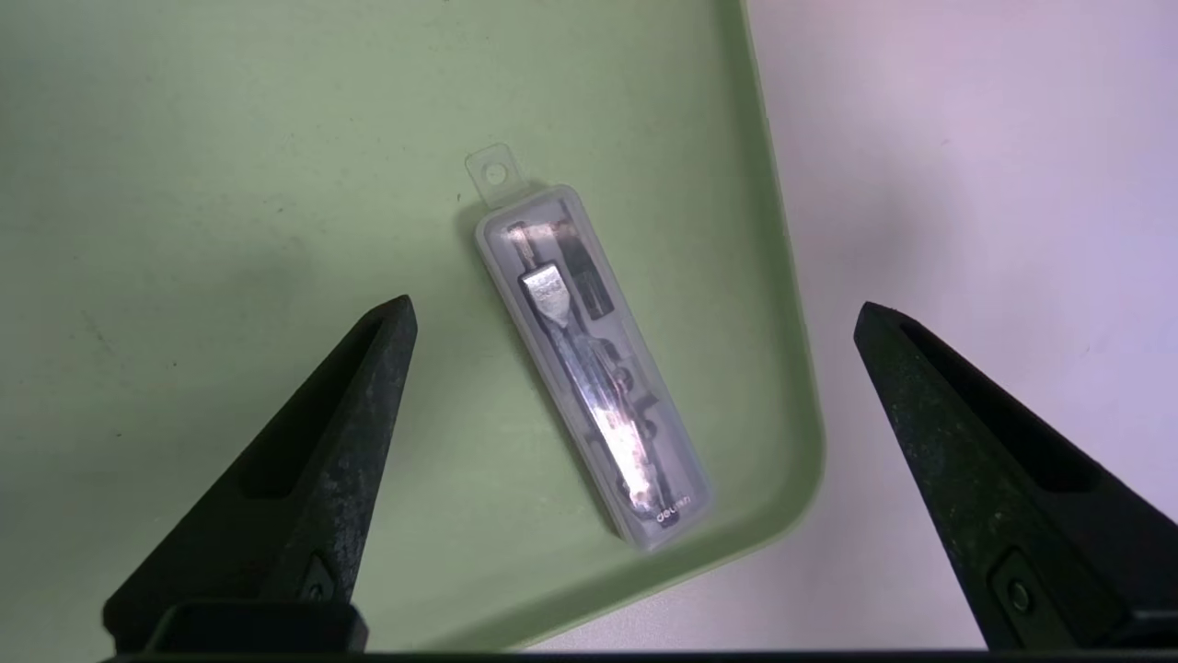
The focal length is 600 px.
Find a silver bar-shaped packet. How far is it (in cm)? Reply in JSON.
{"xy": [537, 240], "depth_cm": 18.6}
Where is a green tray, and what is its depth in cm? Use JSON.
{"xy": [239, 136], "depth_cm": 16.9}
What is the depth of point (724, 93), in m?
0.226
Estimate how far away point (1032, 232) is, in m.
0.291
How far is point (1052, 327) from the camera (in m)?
0.296
